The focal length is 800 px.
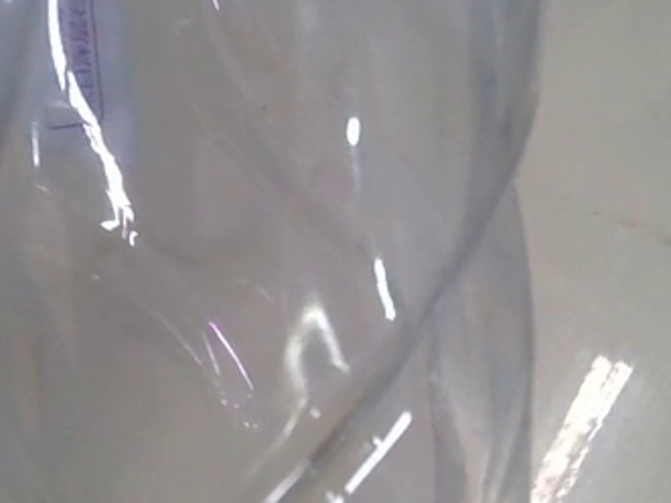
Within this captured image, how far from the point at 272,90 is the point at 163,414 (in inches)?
3.63

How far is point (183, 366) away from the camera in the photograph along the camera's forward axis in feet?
0.65

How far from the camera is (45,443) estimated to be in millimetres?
189

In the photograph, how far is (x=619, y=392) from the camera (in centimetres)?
22.4

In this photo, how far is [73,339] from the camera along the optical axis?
0.641ft

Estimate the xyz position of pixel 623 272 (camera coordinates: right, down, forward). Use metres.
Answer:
(0.078, 0.006, 0.232)

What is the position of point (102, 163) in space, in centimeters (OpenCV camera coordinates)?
(-6.2, -2.3, 20.6)

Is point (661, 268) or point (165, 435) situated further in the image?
point (661, 268)

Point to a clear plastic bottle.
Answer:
(181, 187)

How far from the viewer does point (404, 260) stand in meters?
0.22

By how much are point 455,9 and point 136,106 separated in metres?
0.10

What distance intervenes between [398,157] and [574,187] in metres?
0.05

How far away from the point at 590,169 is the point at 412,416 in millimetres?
87

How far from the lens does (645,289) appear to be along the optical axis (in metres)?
0.23

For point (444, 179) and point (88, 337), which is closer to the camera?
point (88, 337)

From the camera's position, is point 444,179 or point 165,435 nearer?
point 165,435

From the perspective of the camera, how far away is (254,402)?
20.0cm

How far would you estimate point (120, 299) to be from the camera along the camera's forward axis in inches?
7.87
